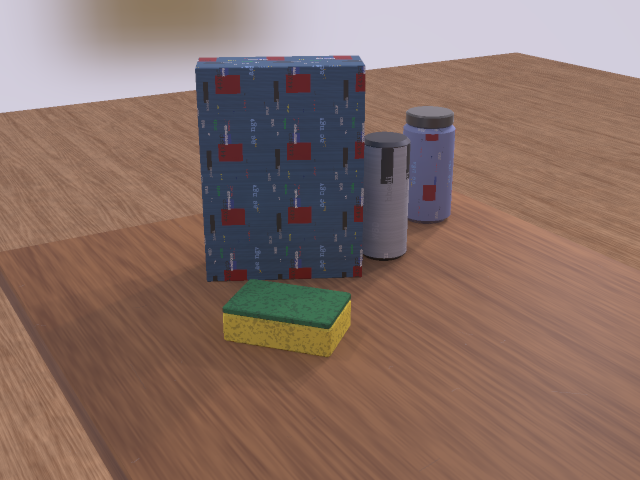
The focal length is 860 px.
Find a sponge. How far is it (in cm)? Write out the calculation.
Position in the image: (287, 317)
Edge pixels: (223, 308), (349, 326)
Size in pixels = √((349 - 223)² + (326 - 308)²) = 127 px
True size ≈ 11.6 cm
Distance = focal length · true size / size in pixels = 860 · 11.6 / 127 = 78.6 cm
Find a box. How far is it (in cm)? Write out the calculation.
Position in the image: (282, 166)
Edge pixels: (201, 169), (363, 167)
Size in pixels = √((363 - 201)² + (169 - 167)²) = 162 px
True size ≈ 16.1 cm
Distance = focal length · true size / size in pixels = 860 · 16.1 / 162 = 85.5 cm
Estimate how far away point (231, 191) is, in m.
0.861
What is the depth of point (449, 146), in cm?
102.0
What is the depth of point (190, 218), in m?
1.072
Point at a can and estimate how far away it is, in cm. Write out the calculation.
Position in the image: (385, 195)
Edge pixels: (385, 260), (387, 132)
Size in pixels = √((387 - 385)² + (260 - 132)²) = 128 px
True size ≈ 13.9 cm
Distance = focal length · true size / size in pixels = 860 · 13.9 / 128 = 93.4 cm
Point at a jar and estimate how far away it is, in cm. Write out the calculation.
Position in the image: (430, 163)
Edge pixels: (429, 106), (429, 223)
Size in pixels = 223 - 106 = 117 px
True size ≈ 14.0 cm
Distance = focal length · true size / size in pixels = 860 · 14.0 / 117 = 102.9 cm
